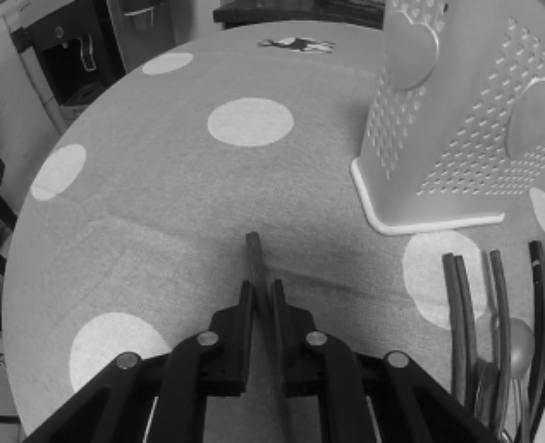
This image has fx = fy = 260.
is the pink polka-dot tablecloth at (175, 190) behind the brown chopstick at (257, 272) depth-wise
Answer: yes
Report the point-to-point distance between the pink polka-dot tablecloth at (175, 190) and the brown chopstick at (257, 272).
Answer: 8 centimetres
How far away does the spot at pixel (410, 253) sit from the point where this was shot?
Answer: 15 centimetres
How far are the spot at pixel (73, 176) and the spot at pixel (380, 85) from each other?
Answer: 25 centimetres
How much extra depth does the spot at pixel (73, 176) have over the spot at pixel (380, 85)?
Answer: 7 centimetres
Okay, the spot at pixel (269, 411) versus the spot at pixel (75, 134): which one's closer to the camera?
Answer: the spot at pixel (269, 411)
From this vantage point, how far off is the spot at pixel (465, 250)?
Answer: 15 centimetres
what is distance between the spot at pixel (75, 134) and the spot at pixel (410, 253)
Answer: 33 centimetres
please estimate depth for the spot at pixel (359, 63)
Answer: 28 centimetres
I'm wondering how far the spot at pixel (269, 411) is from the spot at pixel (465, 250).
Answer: 16 centimetres
